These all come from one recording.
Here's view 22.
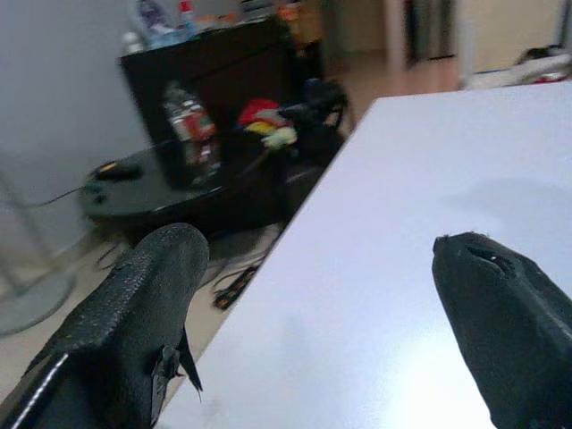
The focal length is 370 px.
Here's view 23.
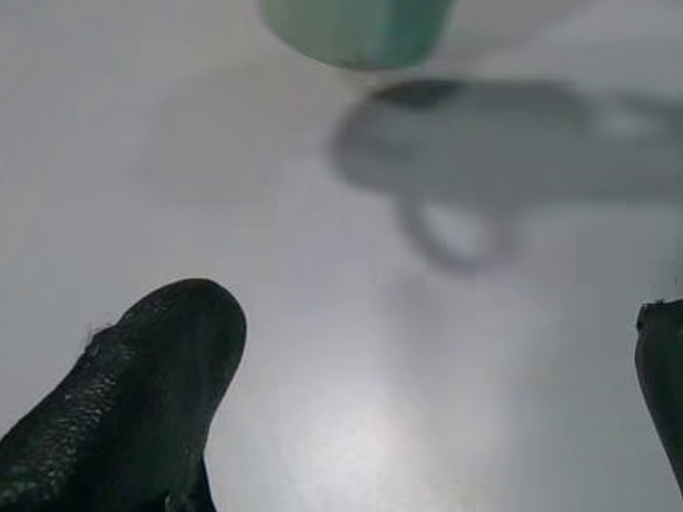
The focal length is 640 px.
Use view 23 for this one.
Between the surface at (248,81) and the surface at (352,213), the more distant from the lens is the surface at (248,81).
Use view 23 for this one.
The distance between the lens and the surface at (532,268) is 21.7 cm.
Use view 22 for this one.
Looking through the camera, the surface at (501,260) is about 7.7 cm away.
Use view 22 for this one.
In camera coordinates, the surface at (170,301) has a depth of 7.7 cm.
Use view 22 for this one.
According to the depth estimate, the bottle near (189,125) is 143.9 cm from the camera.
